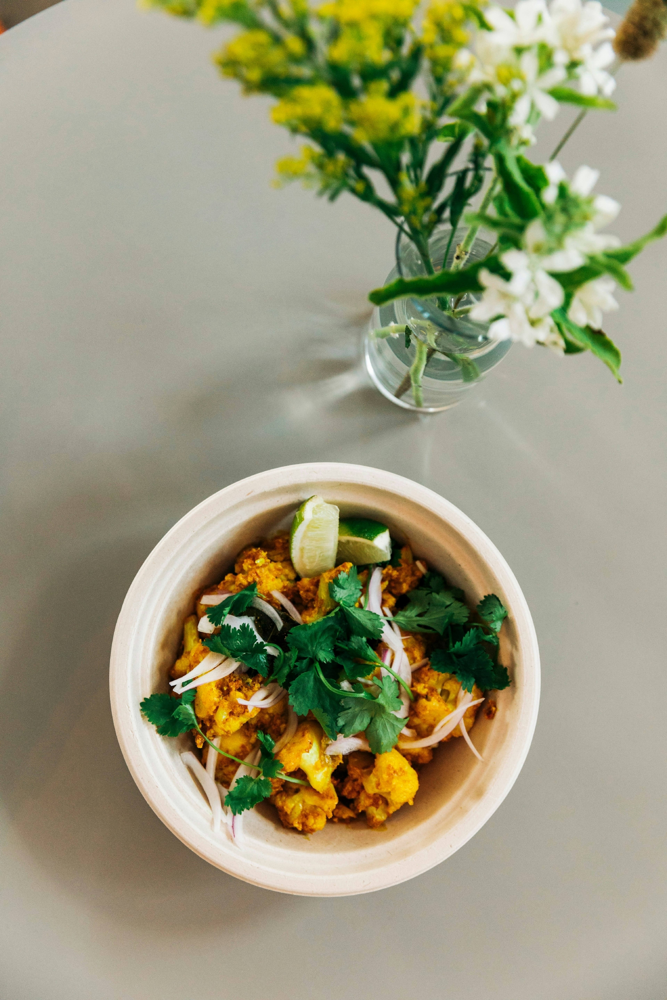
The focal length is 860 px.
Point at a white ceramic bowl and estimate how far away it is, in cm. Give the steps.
Location: (452, 762)
Endpoints: (221, 492), (419, 873)
Span in pixels = sqrt((419 - 221)^2 + (873 - 492)^2) = 429 px
Real span ≈ 19.2 cm
Distance from the camera = focal length * real span / span in pixels = 860 * 19.2 / 429 = 38.5 cm
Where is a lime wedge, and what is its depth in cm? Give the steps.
Location: (314, 537)
Endpoints: (309, 575), (319, 497)
Span in pixels = sqrt((319 - 309)^2 + (575 - 497)^2) = 79 px
Real span ≈ 3.6 cm
Distance from the camera = focal length * real span / span in pixels = 860 * 3.6 / 79 = 39.2 cm
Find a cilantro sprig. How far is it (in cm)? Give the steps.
Location: (187, 720)
Endpoints: (145, 698), (305, 784)
Span in pixels = sqrt((305 - 145)^2 + (784 - 698)^2) = 182 px
Real span ≈ 8.0 cm
Distance from the camera = focal length * real span / span in pixels = 860 * 8.0 / 182 = 37.8 cm
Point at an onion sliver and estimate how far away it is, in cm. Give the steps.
Location: (205, 786)
Endpoints: (188, 750), (219, 828)
Span in pixels = sqrt((219 - 188)^2 + (828 - 750)^2) = 84 px
Real span ≈ 3.8 cm
Distance from the camera = focal length * real span / span in pixels = 860 * 3.8 / 84 = 38.9 cm
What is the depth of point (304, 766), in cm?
37.6
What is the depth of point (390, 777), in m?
0.38
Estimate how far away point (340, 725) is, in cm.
37.5
